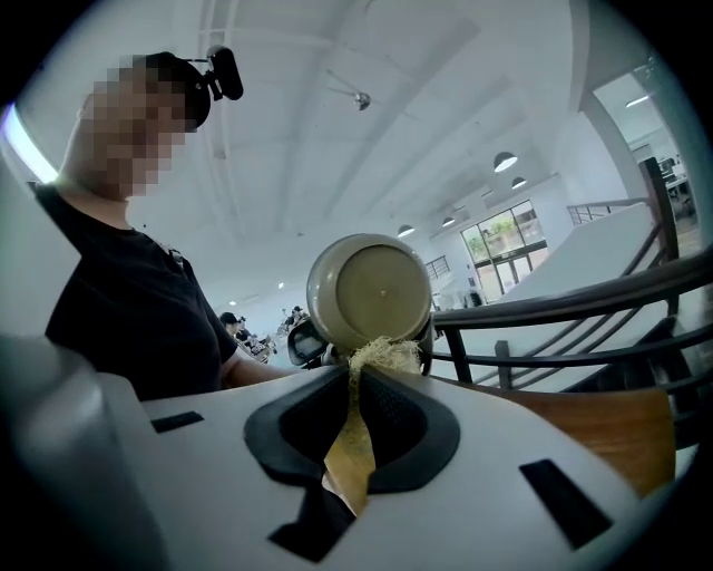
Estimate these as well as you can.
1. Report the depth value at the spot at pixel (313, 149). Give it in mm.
Maybe 2420 mm.
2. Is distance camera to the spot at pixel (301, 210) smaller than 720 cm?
Yes
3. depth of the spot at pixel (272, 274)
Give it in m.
I'd say 4.703 m.
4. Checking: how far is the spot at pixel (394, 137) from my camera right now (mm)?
About 2677 mm from the camera.
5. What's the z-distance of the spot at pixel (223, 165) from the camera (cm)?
It's 163.9 cm away.
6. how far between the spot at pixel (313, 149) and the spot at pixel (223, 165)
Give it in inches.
Roughly 59.4 in.
